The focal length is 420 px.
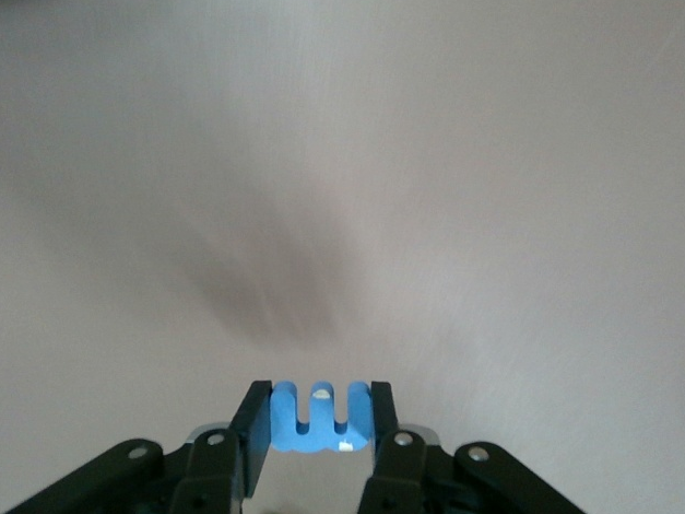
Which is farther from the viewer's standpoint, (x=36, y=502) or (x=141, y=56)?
(x=141, y=56)

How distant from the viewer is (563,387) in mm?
214

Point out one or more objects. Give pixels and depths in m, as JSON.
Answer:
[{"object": "blue letter", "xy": [319, 419], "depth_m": 0.142}]

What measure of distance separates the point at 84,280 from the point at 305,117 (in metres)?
0.13

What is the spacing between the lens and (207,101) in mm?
193

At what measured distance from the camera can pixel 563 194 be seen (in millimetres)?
201

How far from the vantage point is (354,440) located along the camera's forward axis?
14.2 cm

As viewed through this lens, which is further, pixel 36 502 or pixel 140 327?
pixel 140 327

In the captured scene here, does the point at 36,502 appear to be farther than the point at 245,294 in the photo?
No

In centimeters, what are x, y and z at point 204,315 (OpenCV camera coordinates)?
(-6.7, 2.8, 20.6)

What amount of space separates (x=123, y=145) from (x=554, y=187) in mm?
202

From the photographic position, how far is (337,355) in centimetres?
21.0

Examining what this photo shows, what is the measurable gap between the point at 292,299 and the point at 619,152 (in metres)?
0.17

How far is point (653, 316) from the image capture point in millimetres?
210

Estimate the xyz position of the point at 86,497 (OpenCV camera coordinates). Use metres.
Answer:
(-0.056, 0.053, 0.093)

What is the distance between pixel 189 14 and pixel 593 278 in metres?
0.23

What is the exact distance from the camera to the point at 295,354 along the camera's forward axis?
21.0 cm

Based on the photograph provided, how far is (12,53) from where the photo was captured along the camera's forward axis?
0.19 metres
